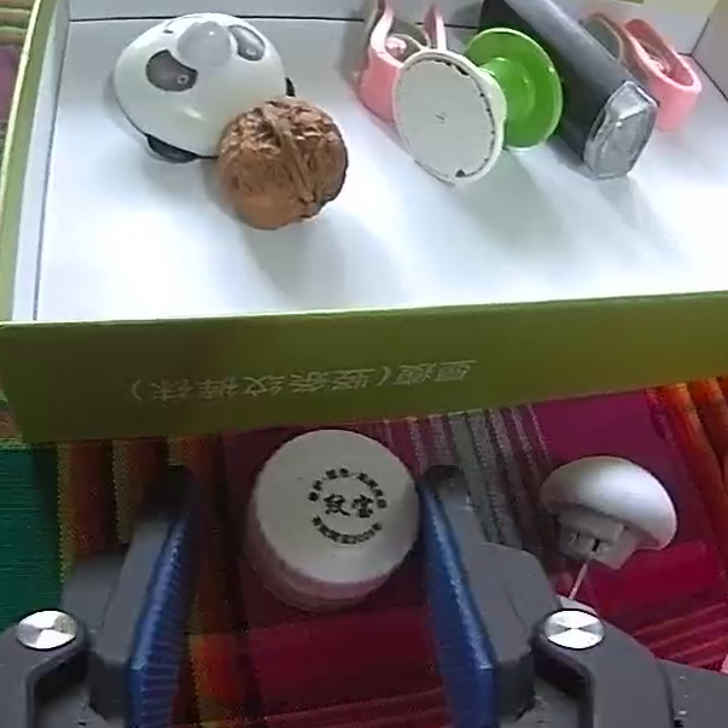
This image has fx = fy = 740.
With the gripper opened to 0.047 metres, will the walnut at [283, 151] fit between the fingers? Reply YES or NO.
YES

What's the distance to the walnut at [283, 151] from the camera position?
About 0.15 metres

